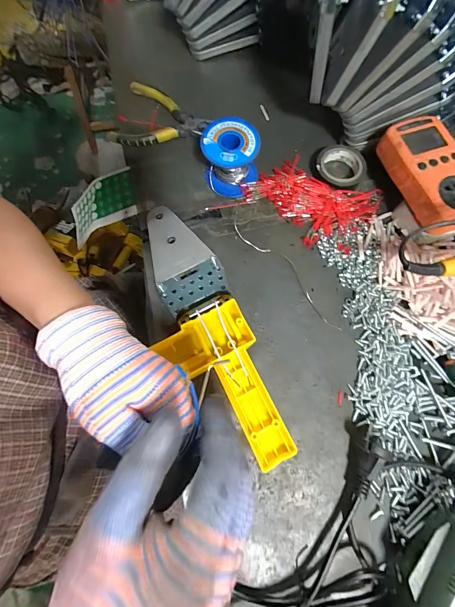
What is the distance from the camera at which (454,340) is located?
0.294 meters

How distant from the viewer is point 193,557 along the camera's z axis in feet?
0.447

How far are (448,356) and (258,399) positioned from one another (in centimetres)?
20.0

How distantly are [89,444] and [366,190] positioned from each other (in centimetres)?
42.7

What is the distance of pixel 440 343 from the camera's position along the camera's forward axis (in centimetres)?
29.3

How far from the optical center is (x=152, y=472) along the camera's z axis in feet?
0.511

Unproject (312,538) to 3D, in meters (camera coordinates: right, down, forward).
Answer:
(0.078, 0.207, 0.279)

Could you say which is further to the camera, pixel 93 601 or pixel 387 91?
pixel 387 91

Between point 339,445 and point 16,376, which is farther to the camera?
point 339,445

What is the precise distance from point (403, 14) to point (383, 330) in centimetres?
27.9

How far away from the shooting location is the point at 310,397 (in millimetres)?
297

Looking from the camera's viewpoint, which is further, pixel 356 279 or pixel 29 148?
pixel 29 148

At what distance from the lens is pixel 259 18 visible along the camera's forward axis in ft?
1.146

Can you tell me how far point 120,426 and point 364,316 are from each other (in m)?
0.253

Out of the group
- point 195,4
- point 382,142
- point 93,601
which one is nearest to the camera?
point 93,601

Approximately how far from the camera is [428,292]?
297mm

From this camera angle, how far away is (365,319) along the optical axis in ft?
1.010

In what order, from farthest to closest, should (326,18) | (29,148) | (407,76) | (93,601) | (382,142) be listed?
(29,148) → (382,142) → (407,76) → (326,18) → (93,601)

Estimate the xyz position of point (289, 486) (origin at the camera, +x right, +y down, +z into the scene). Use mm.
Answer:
(60, 166, 284)

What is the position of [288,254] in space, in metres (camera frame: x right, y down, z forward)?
(0.072, -0.059, 0.327)

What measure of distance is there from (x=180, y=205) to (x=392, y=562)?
1.334 ft

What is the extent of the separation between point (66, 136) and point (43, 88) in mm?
314

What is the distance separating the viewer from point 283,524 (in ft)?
0.924
